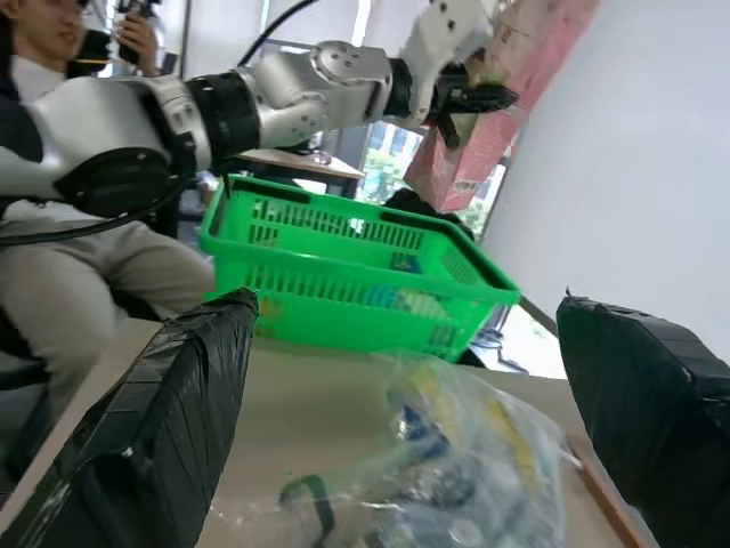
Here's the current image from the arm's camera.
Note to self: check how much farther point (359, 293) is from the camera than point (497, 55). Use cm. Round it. 18 cm
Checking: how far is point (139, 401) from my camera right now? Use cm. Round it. 6 cm
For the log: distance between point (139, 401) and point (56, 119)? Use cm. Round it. 25 cm
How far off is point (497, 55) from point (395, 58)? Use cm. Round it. 9 cm
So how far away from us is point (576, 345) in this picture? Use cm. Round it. 9 cm
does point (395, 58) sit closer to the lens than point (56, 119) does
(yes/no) no
